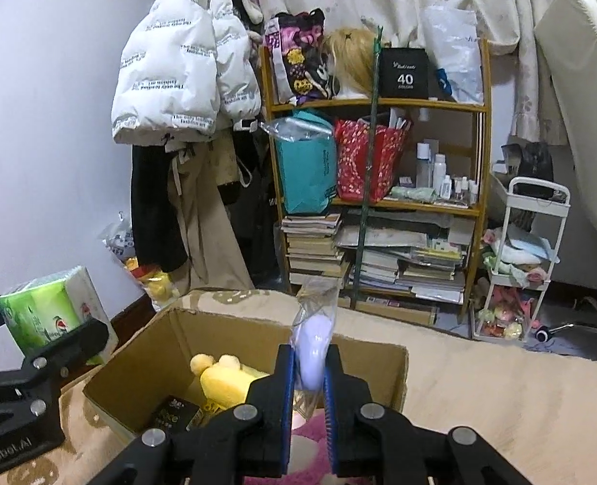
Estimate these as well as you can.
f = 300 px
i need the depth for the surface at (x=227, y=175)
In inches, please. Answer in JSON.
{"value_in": 40.5}

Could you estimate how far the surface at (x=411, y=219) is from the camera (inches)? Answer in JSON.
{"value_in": 37.7}

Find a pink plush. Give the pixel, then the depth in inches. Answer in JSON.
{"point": [310, 473], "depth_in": 5.7}

